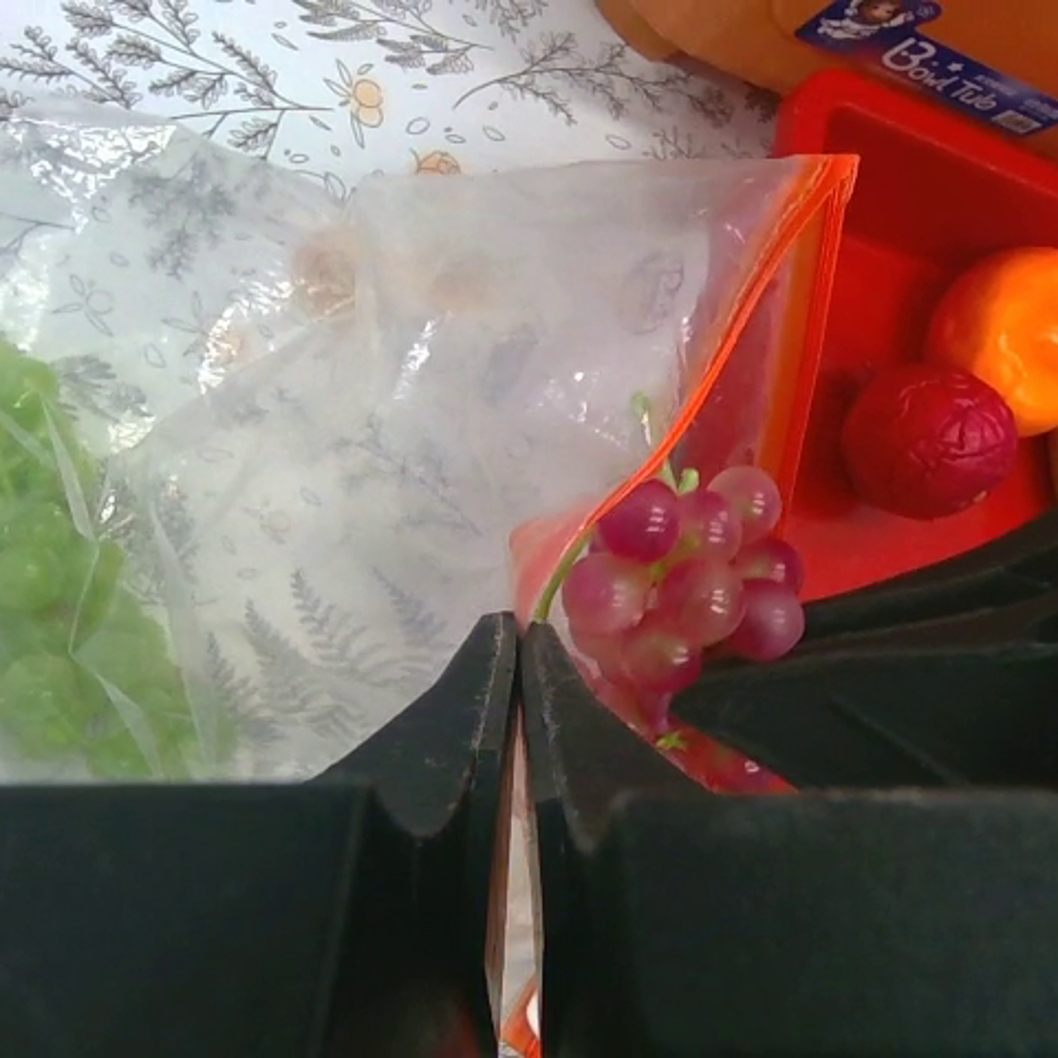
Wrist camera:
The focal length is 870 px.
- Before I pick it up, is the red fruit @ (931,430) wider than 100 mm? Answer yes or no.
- no
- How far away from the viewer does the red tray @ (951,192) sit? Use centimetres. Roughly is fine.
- ~36 cm
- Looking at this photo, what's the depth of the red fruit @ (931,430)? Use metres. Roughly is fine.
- ~0.34 m
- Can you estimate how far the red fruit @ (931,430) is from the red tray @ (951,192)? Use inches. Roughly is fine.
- ~4 in
